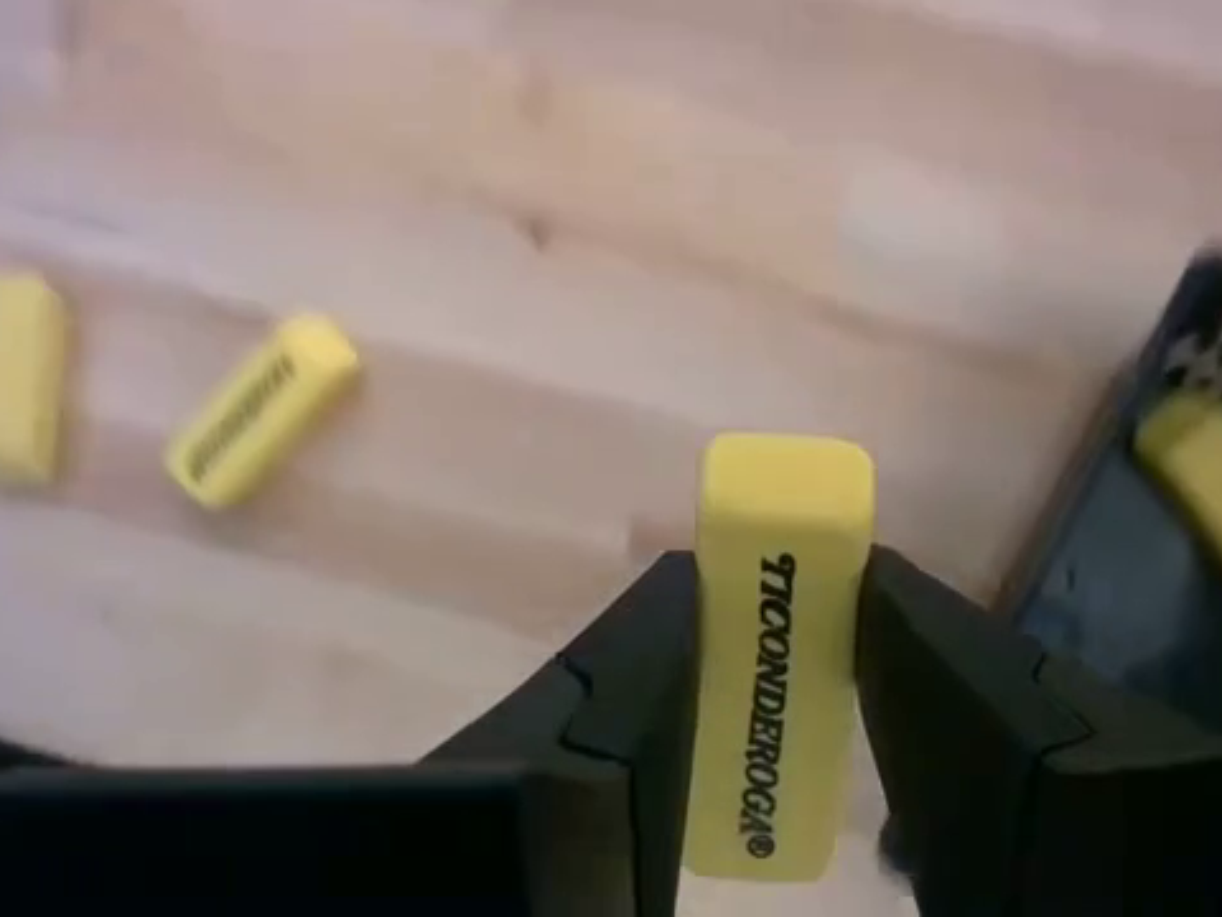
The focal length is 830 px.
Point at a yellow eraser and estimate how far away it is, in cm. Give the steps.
Pixel: (288, 380)
Edges: (188, 492), (337, 328)
Size in the image = sqrt((337 - 188)**2 + (492 - 328)**2) = 222 px
Actual size ~ 6.1 cm
Distance = focal length * actual size / size in the image = 830 * 6.1 / 222 = 22.8 cm
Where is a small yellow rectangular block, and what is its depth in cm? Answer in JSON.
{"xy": [1200, 447], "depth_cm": 22.0}
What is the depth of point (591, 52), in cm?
24.4
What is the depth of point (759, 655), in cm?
10.0
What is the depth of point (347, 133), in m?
0.244
